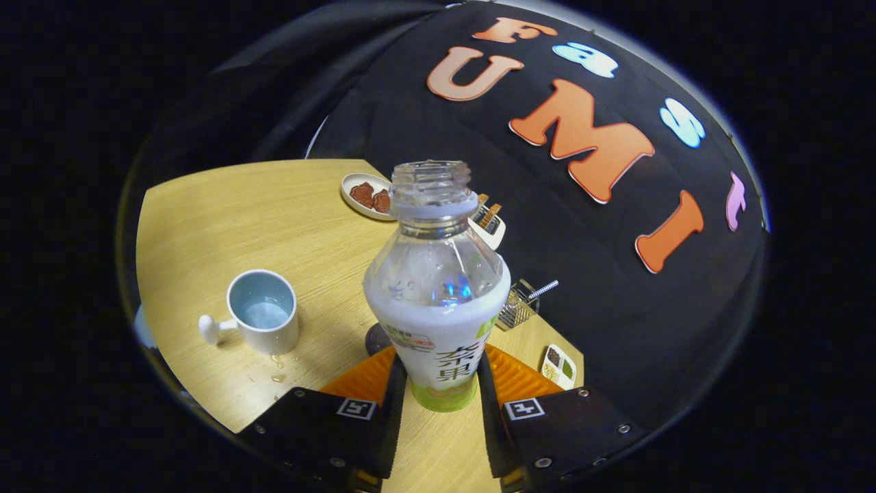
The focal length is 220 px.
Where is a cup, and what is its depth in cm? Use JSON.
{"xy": [263, 303], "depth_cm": 22.2}
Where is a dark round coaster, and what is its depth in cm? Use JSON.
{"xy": [378, 341], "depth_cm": 28.8}
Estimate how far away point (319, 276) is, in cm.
33.1
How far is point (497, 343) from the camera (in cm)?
44.2
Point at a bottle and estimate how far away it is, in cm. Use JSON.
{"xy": [436, 285], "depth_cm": 7.4}
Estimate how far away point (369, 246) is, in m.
0.471
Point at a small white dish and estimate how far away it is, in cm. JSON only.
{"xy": [354, 179], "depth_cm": 61.8}
